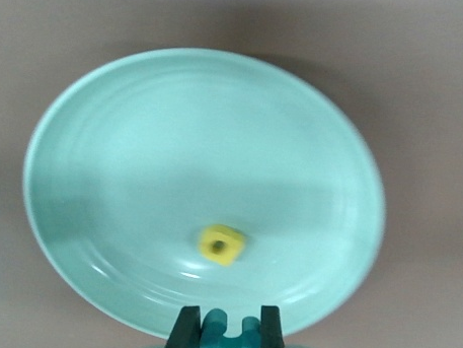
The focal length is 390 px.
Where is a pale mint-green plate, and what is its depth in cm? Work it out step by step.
Pixel: (172, 142)
Edges: (24, 196), (381, 187)
Apparent span = √((381 − 24)² + (196 − 187)²) = 357 px
Actual span ≈ 19.2 cm
Distance from the camera = focal length × actual span ÷ apparent span = 390 × 19.2 ÷ 357 = 21.0 cm
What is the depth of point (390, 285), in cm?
27.4
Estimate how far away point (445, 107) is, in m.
0.209
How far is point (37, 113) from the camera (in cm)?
22.0
